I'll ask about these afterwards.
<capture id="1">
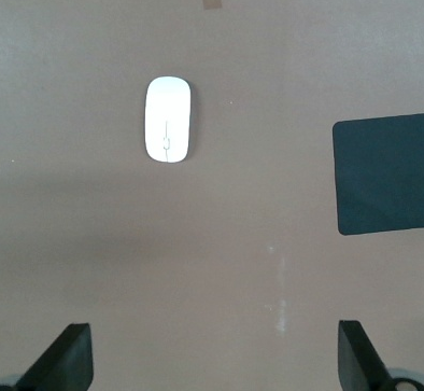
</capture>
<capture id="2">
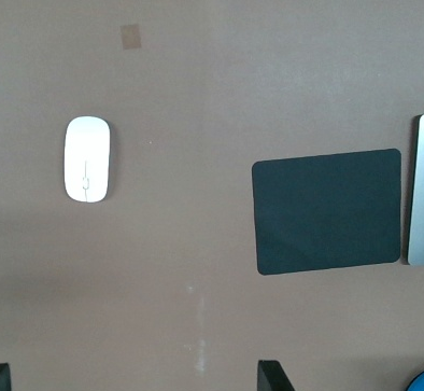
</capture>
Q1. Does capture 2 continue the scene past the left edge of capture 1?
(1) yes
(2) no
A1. (2)

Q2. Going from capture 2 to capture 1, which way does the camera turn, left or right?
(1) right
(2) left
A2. (2)

